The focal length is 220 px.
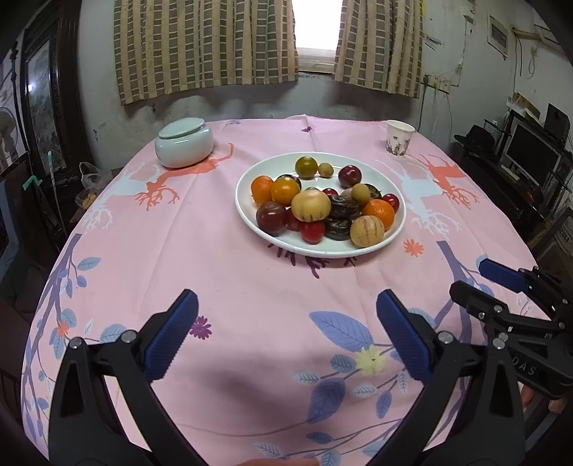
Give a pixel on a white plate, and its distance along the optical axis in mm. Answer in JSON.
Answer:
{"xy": [396, 195], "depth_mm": 318}

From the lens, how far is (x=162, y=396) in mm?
137

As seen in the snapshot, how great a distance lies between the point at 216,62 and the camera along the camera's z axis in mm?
708

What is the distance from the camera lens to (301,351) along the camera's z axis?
0.19 meters

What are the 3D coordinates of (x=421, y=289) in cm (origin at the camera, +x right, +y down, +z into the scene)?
(16.8, 7.7, 23.0)

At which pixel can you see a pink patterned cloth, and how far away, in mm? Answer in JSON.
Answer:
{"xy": [222, 258], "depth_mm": 263}

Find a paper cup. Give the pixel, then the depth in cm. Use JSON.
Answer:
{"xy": [398, 137], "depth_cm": 43.5}

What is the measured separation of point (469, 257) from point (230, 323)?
0.36 m

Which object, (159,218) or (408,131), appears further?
(408,131)

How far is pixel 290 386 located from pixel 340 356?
5.5 cm

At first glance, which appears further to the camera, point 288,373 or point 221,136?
point 221,136

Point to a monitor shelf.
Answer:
(530, 154)

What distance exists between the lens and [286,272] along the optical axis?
251 mm

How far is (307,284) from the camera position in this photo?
240 mm

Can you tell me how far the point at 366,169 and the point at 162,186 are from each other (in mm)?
387

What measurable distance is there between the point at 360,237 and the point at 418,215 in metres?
0.17

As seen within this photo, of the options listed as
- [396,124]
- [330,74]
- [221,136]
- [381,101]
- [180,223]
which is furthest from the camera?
[381,101]

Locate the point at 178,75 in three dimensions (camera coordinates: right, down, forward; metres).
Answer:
(-0.524, -0.733, 0.780)

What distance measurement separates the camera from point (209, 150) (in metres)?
0.45

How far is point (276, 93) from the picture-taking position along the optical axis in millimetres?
935

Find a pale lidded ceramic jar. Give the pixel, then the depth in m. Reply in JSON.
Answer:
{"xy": [183, 142], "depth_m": 0.391}

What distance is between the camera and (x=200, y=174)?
39.7 centimetres
